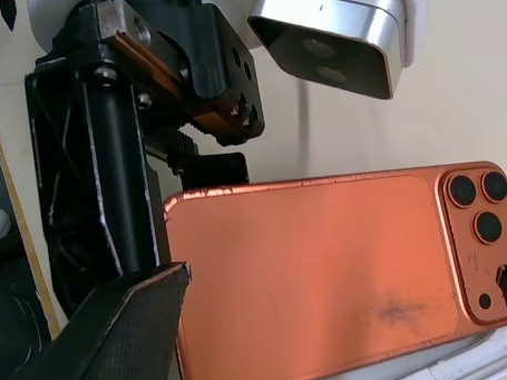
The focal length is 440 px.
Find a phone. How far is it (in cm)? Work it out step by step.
Location: (328, 276)
Endpoints: (336, 176), (359, 367)
Size in pixels = √((359 - 336)² + (367 - 176)²) = 192 px
True size ≈ 7.0 cm
Distance from the camera = focal length × true size / size in pixels = 440 × 7.0 / 192 = 16.0 cm
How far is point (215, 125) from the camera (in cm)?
14.4
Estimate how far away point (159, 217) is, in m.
0.109
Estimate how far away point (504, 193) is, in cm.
19.0
